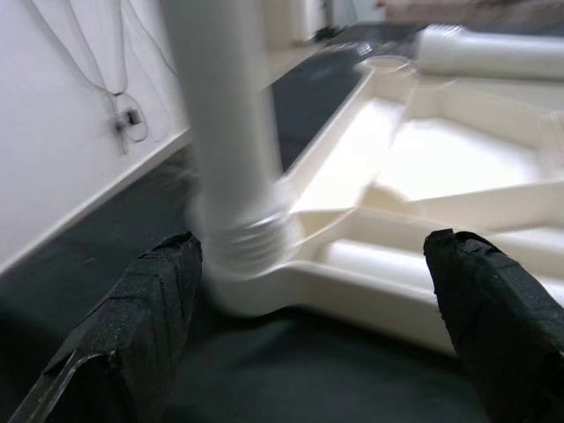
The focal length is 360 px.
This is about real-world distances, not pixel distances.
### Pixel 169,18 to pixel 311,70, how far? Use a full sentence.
The 3D distance between pixel 169,18 and pixel 311,70 comes to 41.3 centimetres.

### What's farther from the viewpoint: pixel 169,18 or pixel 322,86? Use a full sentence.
In this photo, of pixel 169,18 and pixel 322,86, the more distant one is pixel 322,86.

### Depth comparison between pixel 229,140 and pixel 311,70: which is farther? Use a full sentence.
Of pixel 229,140 and pixel 311,70, the camera is farther from pixel 311,70.

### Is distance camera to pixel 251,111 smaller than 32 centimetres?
Yes

